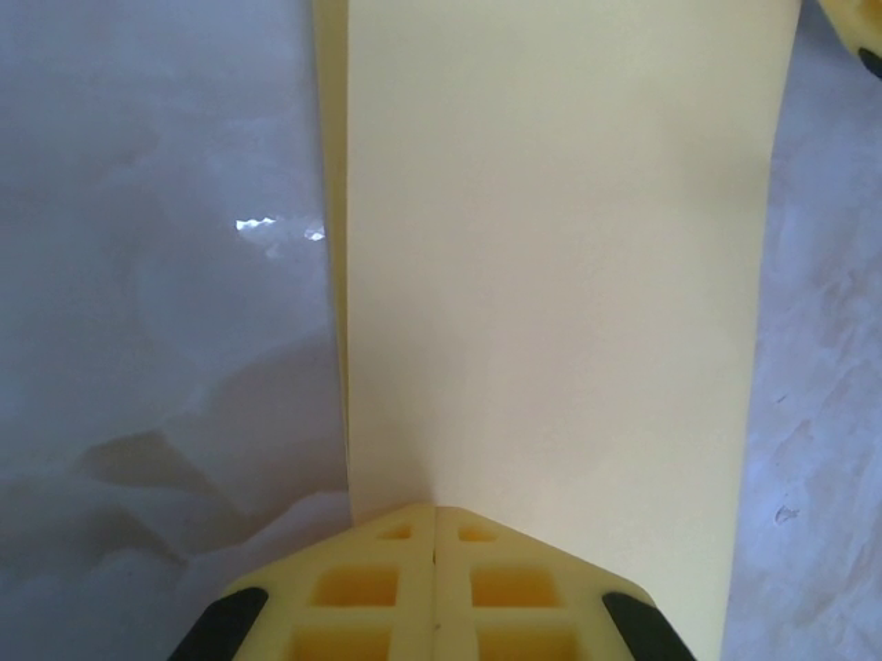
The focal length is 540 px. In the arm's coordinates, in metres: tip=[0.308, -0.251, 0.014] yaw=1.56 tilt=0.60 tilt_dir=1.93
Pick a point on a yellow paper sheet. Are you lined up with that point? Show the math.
Yellow paper sheet: at (558, 159)
Spot straight below the gripper: (432, 528)
Gap right in the image: about 0.023 m
Gap up in the image: about 0.063 m
Image right, in the arm's axes = (cos(yaw), sin(yaw)) = (cos(1.56), sin(1.56)) = (0.011, 1.000)
Image up, in the arm's axes = (-sin(yaw), cos(yaw)) = (-1.000, 0.011)
Move = gap right * image right + gap up * image up = 0.023 * (0.011, 1.000) + 0.063 * (-1.000, 0.011) = (-0.063, 0.024) m
Goal = tip + move = (0.308, -0.251) + (-0.063, 0.024) = (0.245, -0.227) m
Length of the move = sqrt((-0.063)^2 + 0.024^2) = 0.067 m
Lined up (within 0.02 m)? 0.067 >= 0.02, so no
